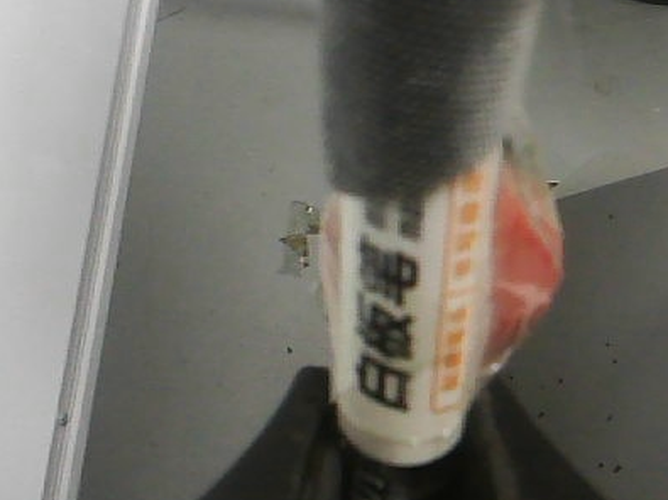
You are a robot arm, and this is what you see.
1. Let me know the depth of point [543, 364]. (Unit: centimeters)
About 74 cm.
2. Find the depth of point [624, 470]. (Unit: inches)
About 23 in.
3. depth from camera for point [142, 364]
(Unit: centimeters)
About 103 cm.
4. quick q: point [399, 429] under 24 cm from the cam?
Yes.
